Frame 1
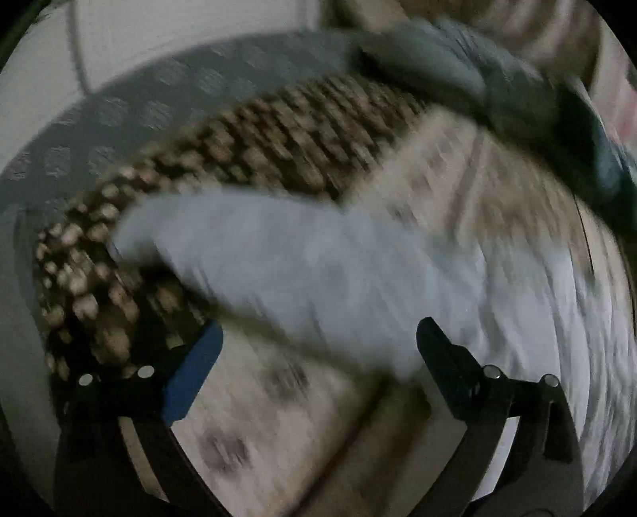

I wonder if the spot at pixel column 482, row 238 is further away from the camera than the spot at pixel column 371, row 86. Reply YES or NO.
NO

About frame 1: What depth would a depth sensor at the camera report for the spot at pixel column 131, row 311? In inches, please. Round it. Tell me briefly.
Looks like 9 inches.

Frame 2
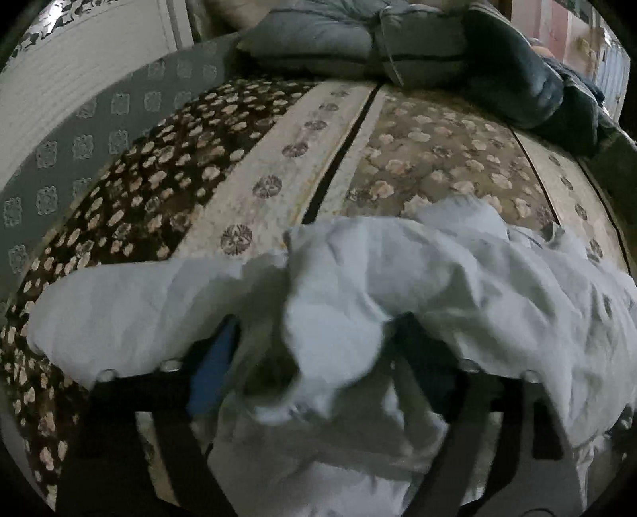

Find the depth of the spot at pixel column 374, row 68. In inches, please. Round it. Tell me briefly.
Approximately 24 inches.

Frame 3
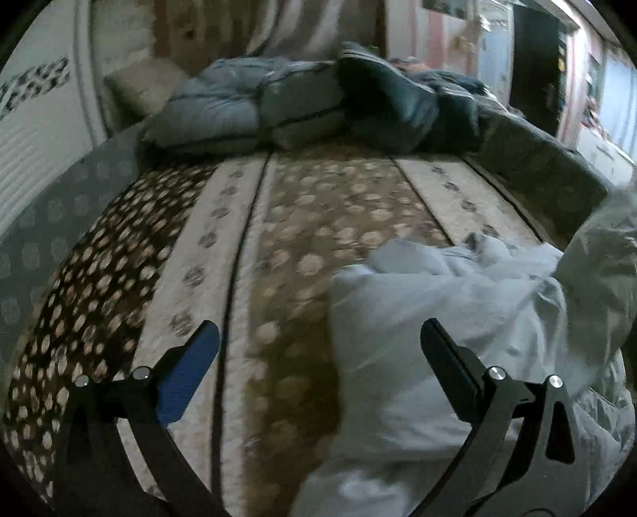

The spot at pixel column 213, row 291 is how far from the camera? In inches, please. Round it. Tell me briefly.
Somewhere near 15 inches.

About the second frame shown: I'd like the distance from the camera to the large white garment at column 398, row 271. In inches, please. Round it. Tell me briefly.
Close to 4 inches.

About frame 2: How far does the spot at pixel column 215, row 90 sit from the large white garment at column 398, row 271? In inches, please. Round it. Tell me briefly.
My estimate is 37 inches.

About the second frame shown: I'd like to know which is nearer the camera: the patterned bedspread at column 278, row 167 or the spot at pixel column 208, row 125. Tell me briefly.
Should be the patterned bedspread at column 278, row 167.

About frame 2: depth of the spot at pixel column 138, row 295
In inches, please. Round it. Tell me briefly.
It's roughly 9 inches from the lens.

